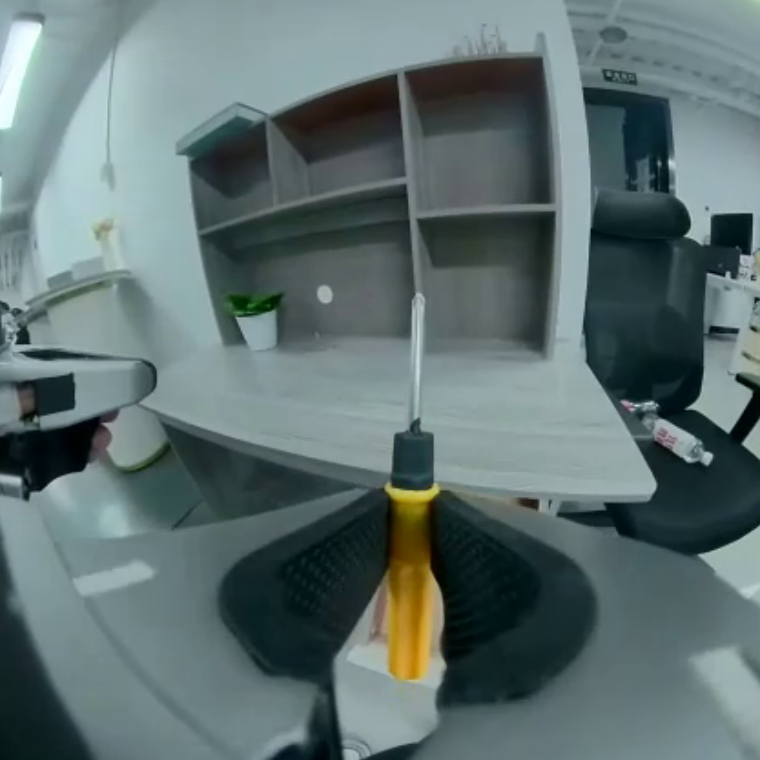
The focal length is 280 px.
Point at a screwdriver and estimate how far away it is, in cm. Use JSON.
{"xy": [412, 487], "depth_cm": 10.4}
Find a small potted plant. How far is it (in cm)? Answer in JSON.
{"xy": [256, 312], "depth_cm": 62.9}
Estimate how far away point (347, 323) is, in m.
0.74
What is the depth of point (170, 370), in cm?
59.4
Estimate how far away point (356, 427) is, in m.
0.35
